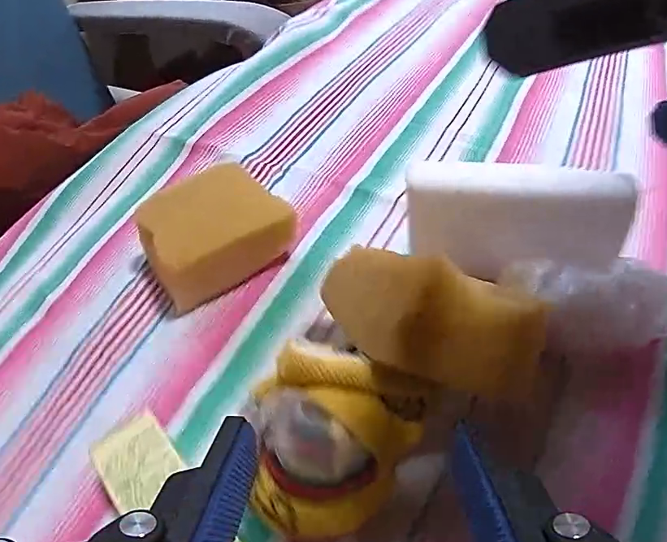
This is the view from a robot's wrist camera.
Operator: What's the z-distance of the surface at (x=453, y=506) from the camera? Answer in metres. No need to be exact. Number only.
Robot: 0.16
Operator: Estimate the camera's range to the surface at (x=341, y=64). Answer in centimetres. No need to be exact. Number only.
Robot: 38
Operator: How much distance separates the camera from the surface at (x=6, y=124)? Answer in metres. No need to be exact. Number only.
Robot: 0.31
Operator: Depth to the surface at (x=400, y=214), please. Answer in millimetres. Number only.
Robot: 264
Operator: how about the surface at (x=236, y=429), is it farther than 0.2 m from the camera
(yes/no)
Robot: no
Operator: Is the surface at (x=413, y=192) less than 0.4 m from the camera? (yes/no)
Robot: yes
